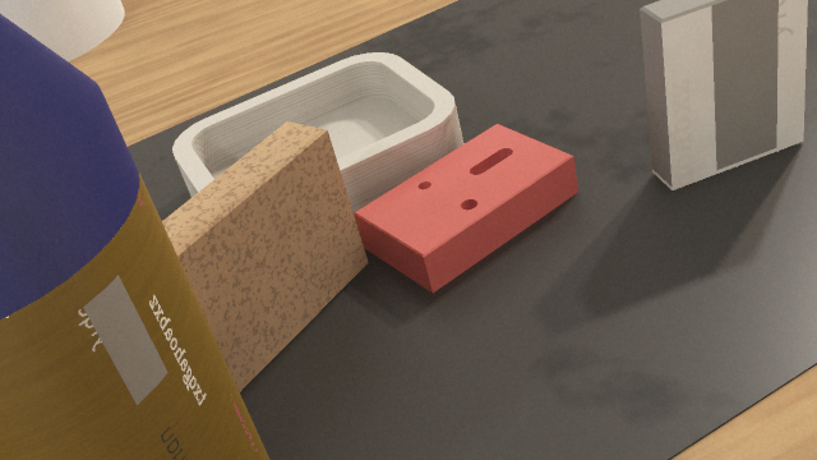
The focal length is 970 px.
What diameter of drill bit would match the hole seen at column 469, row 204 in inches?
Approximately 0.2 inches

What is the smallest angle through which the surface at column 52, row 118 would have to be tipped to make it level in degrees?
Approximately 61 deg

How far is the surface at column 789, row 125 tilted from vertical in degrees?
Approximately 0 deg

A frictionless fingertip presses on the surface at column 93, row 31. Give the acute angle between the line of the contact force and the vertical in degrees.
Approximately 90 deg

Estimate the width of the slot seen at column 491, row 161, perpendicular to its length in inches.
Approximately 0.2 inches

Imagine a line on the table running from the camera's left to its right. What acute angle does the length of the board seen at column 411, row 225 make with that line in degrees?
Approximately 38 deg

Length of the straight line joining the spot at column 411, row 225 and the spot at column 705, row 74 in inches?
Approximately 3.9 inches

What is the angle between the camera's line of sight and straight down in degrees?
Approximately 55 deg

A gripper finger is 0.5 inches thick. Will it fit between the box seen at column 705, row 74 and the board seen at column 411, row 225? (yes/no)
Yes

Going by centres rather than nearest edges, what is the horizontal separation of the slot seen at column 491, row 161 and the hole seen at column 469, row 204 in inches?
Approximately 0.9 inches

